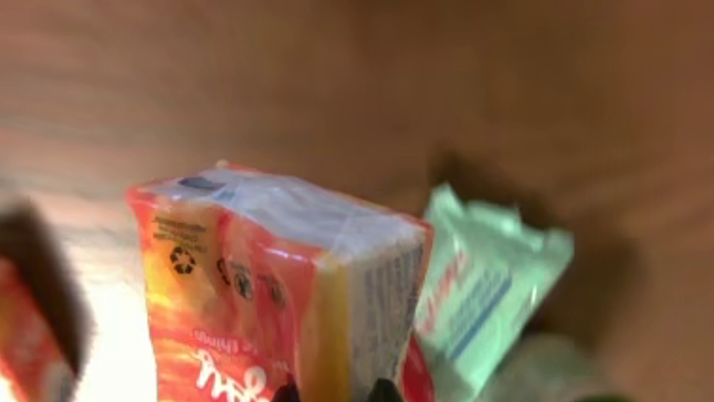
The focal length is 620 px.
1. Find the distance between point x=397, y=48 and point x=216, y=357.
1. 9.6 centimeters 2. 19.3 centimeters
2
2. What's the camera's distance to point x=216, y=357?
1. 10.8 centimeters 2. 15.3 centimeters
1
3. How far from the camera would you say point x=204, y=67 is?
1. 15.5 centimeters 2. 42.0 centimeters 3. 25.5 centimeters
3
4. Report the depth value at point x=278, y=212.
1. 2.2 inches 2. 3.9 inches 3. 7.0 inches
2
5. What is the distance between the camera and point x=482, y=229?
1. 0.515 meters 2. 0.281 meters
2
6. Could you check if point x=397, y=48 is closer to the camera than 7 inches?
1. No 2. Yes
1
